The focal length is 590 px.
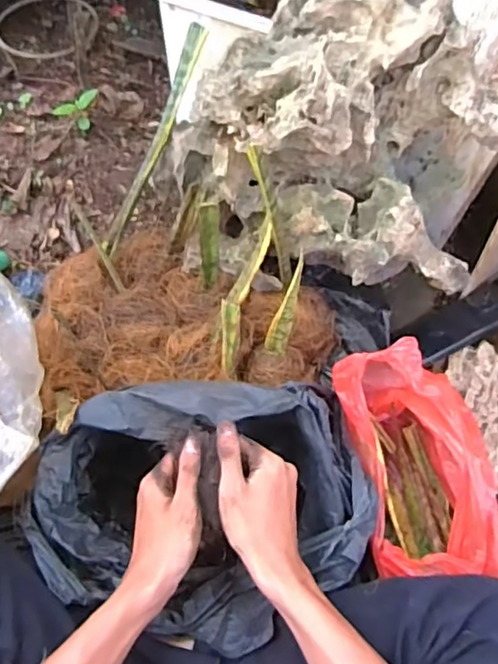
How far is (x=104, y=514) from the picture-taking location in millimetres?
640

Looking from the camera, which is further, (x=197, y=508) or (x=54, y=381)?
(x=54, y=381)

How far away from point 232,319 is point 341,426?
0.167 metres

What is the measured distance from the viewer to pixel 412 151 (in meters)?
0.696

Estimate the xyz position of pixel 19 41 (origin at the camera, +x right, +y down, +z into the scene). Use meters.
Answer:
(-0.389, -0.490, 0.980)

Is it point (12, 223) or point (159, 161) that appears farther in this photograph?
point (12, 223)

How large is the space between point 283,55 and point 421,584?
50.2cm

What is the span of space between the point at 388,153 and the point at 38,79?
622 mm

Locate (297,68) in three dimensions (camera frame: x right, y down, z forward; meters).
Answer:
(0.044, -0.243, 0.547)

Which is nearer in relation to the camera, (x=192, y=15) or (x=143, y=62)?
(x=192, y=15)

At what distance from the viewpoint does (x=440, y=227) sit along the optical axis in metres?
0.793

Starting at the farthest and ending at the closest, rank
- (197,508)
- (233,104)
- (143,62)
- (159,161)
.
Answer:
(143,62) → (159,161) → (233,104) → (197,508)

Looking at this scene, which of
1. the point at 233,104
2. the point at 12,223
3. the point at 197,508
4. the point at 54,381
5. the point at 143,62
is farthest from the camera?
the point at 143,62

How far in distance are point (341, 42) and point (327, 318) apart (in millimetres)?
290

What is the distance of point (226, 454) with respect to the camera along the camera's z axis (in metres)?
0.506

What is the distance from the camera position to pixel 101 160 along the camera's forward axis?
0.869 metres

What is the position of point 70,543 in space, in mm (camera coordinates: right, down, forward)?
(-168, 200, 541)

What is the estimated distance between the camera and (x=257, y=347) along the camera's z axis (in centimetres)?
67.4

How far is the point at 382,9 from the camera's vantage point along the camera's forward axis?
1.762ft

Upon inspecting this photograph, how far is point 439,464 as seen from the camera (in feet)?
2.135

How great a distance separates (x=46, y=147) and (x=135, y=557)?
0.624m

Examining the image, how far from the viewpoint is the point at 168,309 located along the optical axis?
705 millimetres

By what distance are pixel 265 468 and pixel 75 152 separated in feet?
1.939
